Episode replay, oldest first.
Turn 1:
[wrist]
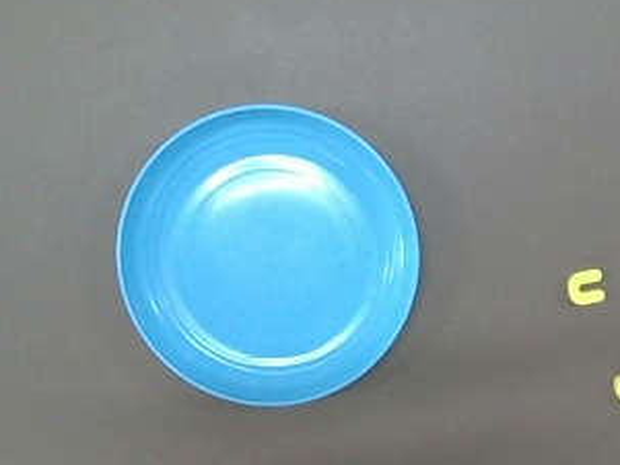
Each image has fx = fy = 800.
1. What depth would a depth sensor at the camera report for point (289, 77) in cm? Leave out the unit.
54.5
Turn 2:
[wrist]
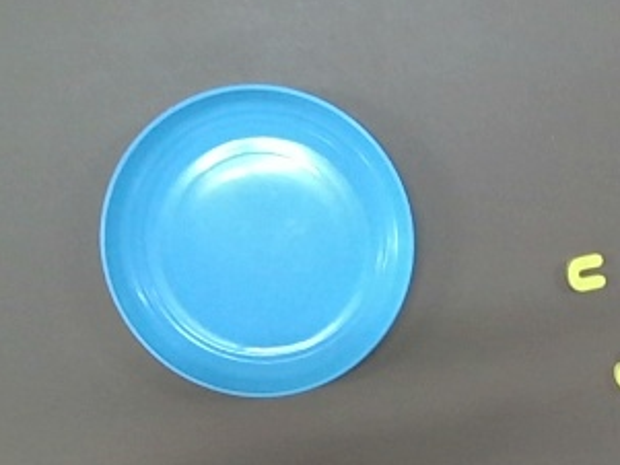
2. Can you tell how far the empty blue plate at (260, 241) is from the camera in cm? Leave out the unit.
52.7
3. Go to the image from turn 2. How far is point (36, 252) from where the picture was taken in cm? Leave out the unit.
54.0
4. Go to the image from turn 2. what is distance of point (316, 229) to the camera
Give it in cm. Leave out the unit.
52.4
